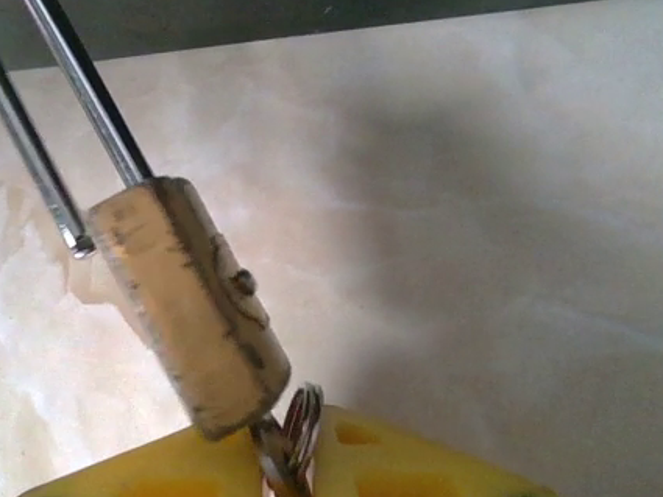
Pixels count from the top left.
### Could you work out the full three-part move from my fingertips to the small brass padlock near <192, 309>?
left by 0.010 m, up by 0.037 m, back by 0.018 m

### How far is the fingertip position from the dark key near <284, 455>?
0.016 m

